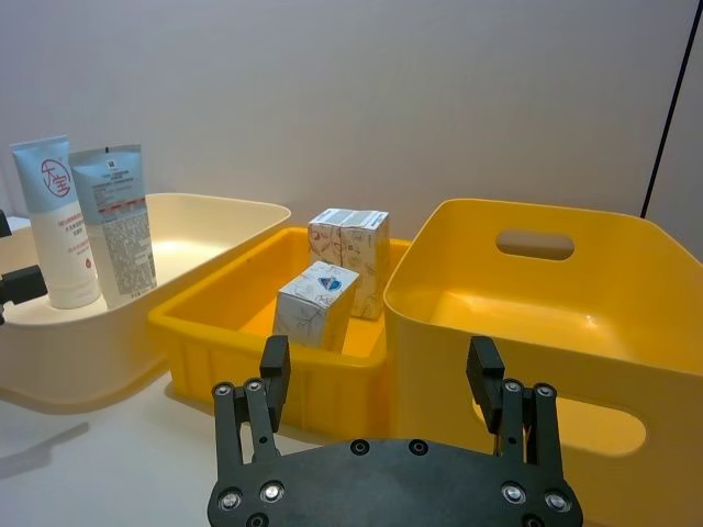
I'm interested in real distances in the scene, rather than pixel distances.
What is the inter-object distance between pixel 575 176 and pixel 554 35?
138 mm

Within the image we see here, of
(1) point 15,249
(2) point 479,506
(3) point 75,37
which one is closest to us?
(2) point 479,506

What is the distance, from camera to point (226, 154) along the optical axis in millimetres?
587

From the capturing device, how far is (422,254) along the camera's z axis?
1.215 ft

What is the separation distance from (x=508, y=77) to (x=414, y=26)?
11.1cm

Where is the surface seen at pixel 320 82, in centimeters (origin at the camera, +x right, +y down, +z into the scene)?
(-3.9, -21.4, 50.8)

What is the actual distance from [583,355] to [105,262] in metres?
0.39

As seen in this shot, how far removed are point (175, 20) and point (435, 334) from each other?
1.784 feet

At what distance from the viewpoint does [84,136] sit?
0.66m

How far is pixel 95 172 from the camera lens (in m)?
0.37

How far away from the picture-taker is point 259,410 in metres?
0.14

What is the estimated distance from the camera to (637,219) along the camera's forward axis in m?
0.42

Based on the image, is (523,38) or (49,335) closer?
(49,335)

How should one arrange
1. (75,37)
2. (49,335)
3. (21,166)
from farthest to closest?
(75,37) > (21,166) > (49,335)

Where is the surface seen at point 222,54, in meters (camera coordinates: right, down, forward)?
(-0.165, -0.263, 0.538)

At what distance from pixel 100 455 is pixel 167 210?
0.42 meters

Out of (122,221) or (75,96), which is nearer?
(122,221)

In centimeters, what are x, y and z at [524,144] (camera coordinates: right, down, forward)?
(18.0, -12.6, 45.3)

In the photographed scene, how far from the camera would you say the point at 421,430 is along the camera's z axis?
9.95 inches

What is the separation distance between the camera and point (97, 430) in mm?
306

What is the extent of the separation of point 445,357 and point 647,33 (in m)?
0.37

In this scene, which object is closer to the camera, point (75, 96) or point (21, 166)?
point (21, 166)

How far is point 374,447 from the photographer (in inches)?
4.73
